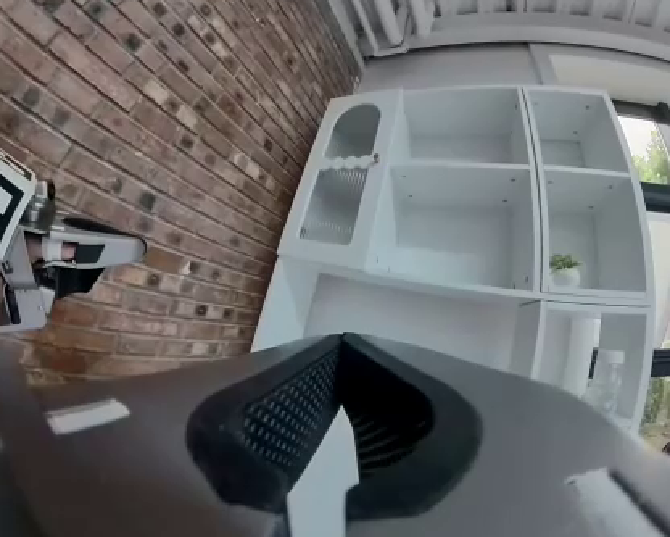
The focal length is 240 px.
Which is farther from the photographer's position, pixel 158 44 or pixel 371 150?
pixel 371 150

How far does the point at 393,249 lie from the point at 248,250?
491 mm

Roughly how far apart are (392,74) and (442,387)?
163.8cm

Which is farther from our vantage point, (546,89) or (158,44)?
(546,89)

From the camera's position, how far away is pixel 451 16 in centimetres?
87.8

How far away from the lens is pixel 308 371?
0.09 metres

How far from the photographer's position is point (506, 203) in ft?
2.15

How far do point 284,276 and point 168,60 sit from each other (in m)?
0.69

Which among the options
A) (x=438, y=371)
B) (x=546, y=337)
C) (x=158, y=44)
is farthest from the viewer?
(x=546, y=337)

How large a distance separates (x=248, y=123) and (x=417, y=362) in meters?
0.82

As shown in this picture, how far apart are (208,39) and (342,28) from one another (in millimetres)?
934

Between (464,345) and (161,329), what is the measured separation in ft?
2.99

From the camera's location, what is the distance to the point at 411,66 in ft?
3.61

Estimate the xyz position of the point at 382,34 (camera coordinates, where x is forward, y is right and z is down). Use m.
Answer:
(0.972, 0.268, -1.321)

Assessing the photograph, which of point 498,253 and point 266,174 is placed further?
point 266,174

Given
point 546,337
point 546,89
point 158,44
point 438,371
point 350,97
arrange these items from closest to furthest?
1. point 438,371
2. point 158,44
3. point 546,89
4. point 546,337
5. point 350,97

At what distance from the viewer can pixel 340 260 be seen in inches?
25.12

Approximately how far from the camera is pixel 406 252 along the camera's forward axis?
83.1 cm

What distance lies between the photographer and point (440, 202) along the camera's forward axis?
2.539 ft

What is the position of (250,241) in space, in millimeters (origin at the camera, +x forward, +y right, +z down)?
(807, -290, -87)

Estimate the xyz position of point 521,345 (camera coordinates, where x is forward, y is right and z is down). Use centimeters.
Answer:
(51.6, 45.3, 21.2)

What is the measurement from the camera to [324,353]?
10.2 centimetres

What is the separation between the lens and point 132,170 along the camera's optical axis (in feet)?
1.41
